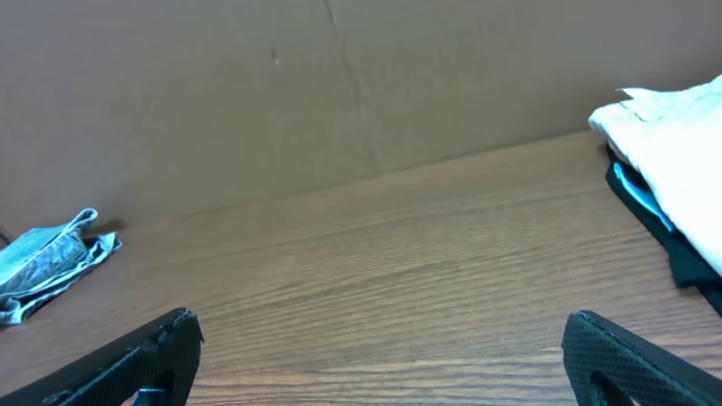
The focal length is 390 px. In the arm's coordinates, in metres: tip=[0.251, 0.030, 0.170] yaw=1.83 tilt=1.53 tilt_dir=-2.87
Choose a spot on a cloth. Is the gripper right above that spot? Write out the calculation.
Cloth: at (687, 135)
Going straight down, the gripper lands: below the image
Gap right in the image ≈ 0.285 m
Gap up in the image ≈ 0.313 m
Image right, in the arm's axes = (cos(yaw), sin(yaw)) = (cos(1.83), sin(1.83)) = (-0.256, 0.967)
Image up, in the arm's axes = (-sin(yaw), cos(yaw)) = (-0.967, -0.256)
Move = gap right · image right + gap up · image up = 0.285 · (-0.256, 0.967) + 0.313 · (-0.967, -0.256) = (-0.376, 0.195) m
Target = tip + move = (0.251, 0.030) + (-0.376, 0.195) = (-0.125, 0.225) m
Length of the move = √((-0.376)² + 0.195²) = 0.424 m
Lined up (within 0.02 m)? 0.424 ≥ 0.02, so no
